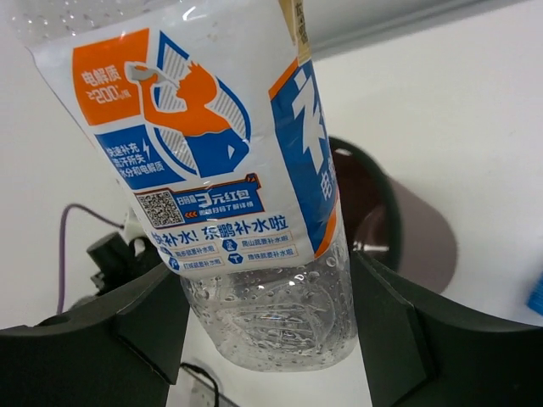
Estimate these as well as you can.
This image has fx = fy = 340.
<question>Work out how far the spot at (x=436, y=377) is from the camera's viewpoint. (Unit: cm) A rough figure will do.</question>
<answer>7cm</answer>
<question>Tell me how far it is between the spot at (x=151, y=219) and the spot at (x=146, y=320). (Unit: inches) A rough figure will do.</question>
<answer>1in</answer>
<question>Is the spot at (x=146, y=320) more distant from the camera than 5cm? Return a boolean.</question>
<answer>true</answer>
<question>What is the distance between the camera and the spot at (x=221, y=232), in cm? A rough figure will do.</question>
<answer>9cm</answer>
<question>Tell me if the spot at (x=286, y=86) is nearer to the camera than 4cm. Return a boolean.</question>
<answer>false</answer>
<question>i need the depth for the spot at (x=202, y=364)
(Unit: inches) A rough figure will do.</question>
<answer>29in</answer>
